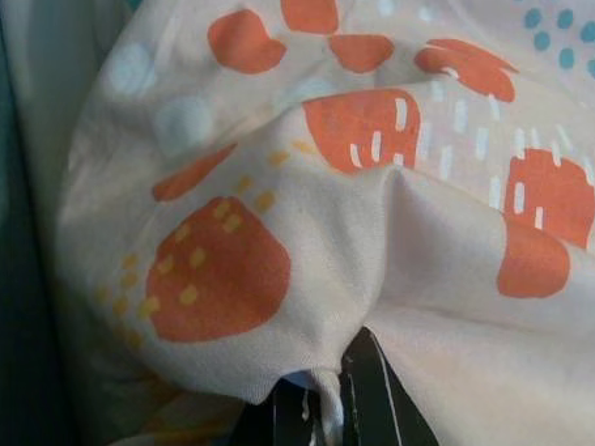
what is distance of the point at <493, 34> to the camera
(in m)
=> About 0.187 metres
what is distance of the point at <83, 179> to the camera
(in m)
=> About 0.141 metres
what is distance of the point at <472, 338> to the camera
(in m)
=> About 0.113 metres
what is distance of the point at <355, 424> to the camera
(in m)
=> About 0.075 metres
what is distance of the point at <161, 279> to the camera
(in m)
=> About 0.089 metres
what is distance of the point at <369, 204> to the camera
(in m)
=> About 0.090 metres
